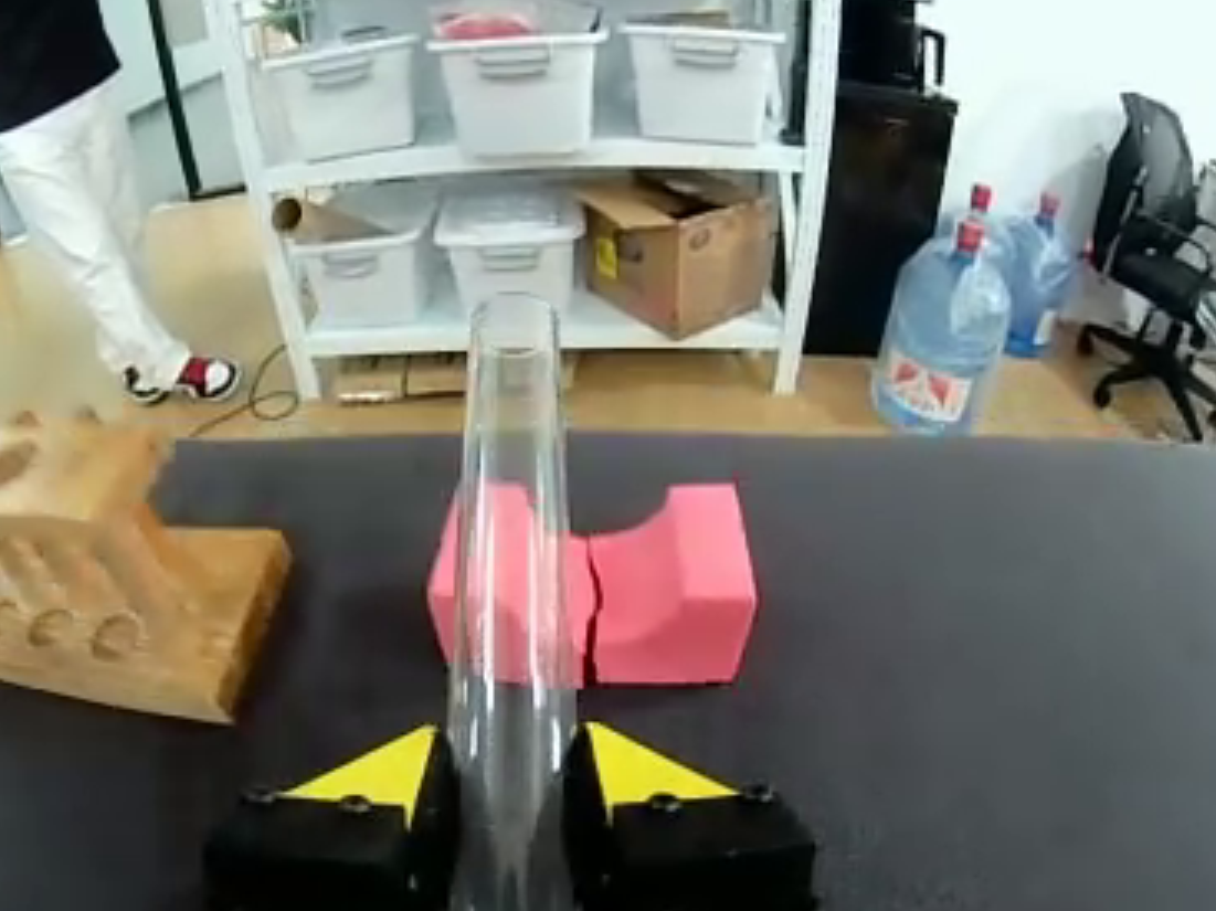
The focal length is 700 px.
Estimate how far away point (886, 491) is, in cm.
24.3
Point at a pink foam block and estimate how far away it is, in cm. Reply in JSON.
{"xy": [674, 578], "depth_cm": 17.3}
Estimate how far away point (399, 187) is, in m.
1.579
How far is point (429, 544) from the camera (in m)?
0.236
